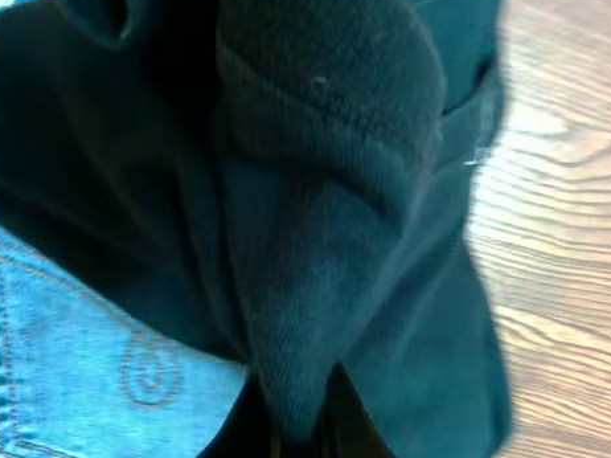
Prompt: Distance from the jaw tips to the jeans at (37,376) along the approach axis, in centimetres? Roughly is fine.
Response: 5 centimetres ahead.

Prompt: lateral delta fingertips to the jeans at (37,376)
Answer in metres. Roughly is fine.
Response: Approximately 0.10 metres to the left.

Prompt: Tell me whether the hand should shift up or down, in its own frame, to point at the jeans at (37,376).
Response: Go down.

